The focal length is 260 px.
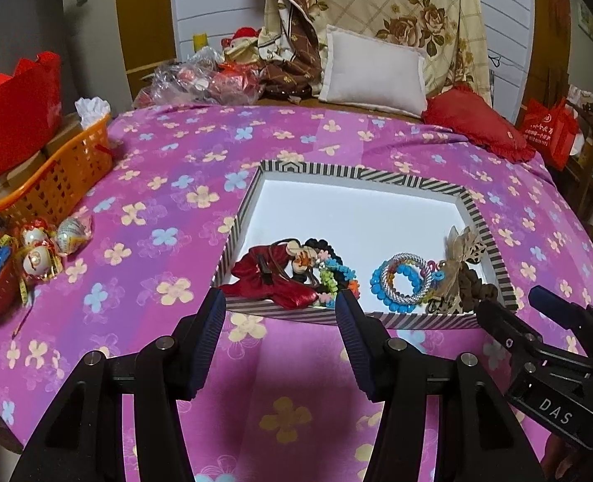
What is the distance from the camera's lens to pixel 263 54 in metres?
0.753

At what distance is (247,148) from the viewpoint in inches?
18.34

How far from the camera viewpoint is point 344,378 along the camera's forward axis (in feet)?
0.648

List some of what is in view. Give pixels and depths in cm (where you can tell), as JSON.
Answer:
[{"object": "brown scrunchie", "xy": [477, 290], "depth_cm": 23.4}, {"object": "leopard-print bow", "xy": [459, 253], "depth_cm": 26.1}, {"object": "colourful flower-bead bracelet", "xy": [334, 276]}, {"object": "red bow", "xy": [270, 280], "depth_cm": 21.7}, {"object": "white floor", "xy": [365, 220], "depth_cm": 33.1}, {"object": "orange basket", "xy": [54, 178]}]

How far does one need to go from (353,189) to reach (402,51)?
0.850 m

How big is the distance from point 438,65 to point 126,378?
47.63 inches

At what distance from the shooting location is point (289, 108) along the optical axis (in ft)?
2.112

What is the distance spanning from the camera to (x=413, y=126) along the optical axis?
1.851 feet

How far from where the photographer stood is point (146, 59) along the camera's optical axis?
86.8cm

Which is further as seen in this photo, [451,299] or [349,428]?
[451,299]

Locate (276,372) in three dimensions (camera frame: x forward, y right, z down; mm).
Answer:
(201, -16, 114)

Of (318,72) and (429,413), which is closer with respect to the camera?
(429,413)

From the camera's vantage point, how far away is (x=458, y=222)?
1.107 ft

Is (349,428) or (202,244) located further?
(202,244)

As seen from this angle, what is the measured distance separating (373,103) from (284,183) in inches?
24.48

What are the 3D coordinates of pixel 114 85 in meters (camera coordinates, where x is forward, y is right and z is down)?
(0.953, -0.999, -0.868)

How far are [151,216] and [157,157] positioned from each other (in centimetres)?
19.9

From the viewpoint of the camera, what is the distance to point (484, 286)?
9.18 inches
